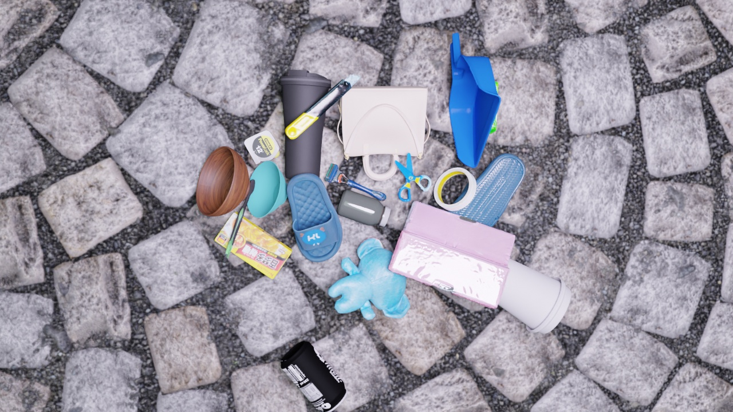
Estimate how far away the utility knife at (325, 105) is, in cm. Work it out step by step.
Opposite edges: (287, 136), (354, 74)
True span across the view ≈ 18.1 cm
Apparent span = √((354 − 287)² + (136 − 74)²) = 91 px
Focal length ≈ 530 px
Distance from the camera = focal length × true span / apparent span = 530 × 18.1 / 91 = 105.4 cm
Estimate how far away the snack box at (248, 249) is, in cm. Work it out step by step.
Opposite edges: (223, 225), (283, 265)
True span across the view ≈ 15.5 cm
Apparent span = √((283 − 223)² + (265 − 225)²) = 72 px
Distance from the camera = focal length × true span / apparent span = 530 × 15.5 / 72 = 114.1 cm
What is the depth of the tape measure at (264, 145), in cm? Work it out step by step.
Opposite edges: (249, 154), (276, 140)
True span across the view ≈ 6.4 cm
Apparent span = √((276 − 249)² + (154 − 140)²) = 30 px
Distance from the camera = focal length × true span / apparent span = 530 × 6.4 / 30 = 113.1 cm
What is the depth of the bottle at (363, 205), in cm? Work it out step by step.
Opposite edges: (340, 200), (388, 218)
True span across the view ≈ 11.1 cm
Apparent span = √((388 − 340)² + (218 − 200)²) = 51 px
Distance from the camera = focal length × true span / apparent span = 530 × 11.1 / 51 = 115.4 cm
